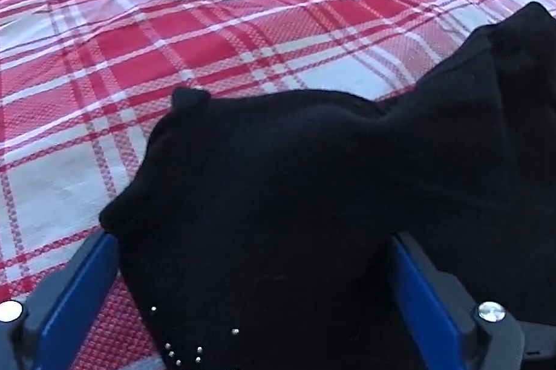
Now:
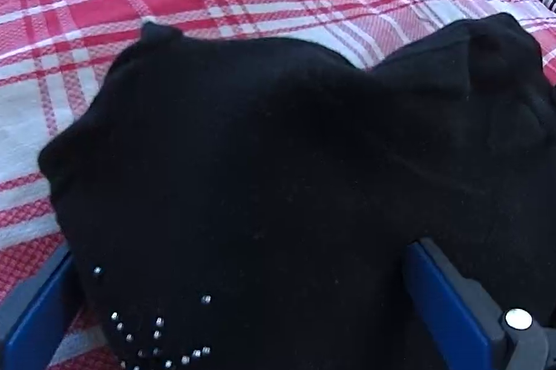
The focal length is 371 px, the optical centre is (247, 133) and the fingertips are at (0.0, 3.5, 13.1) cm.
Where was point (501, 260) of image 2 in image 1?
[525, 267]
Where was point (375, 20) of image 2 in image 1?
[401, 40]
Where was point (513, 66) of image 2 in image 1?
[542, 65]
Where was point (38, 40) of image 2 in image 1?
[87, 104]
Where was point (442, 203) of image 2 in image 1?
[464, 219]
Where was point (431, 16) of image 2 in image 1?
[456, 26]
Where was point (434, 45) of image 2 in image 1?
[457, 61]
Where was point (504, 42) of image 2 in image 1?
[526, 43]
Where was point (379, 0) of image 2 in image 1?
[404, 17]
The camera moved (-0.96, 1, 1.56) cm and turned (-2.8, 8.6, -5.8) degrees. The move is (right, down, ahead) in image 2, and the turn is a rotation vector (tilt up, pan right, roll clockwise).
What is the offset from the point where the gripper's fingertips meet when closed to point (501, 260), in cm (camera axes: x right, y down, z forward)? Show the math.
In image 1: (525, 267)
Lens distortion: too large to triangulate
Estimated depth ≈ 11.3 cm
Right of the camera ≈ 9.8 cm
Down from the camera ≈ 4.9 cm
Offset = (right, down, depth) − fingertips = (9.8, 4.9, 11.3) − (0.0, 3.5, 13.1) = (9.8, 1.4, -1.8) cm
Between the fingers? no
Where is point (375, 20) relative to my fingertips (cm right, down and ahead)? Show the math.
In image 1: (401, 40)
Lens distortion: too large to triangulate
Estimated depth ≈ 24.2 cm
Right of the camera ≈ 9.0 cm
Down from the camera ≈ -8.0 cm
Offset = (right, down, depth) − fingertips = (9.0, -8.0, 24.2) − (0.0, 3.5, 13.1) = (9.0, -11.5, 11.1) cm
Between the fingers? no
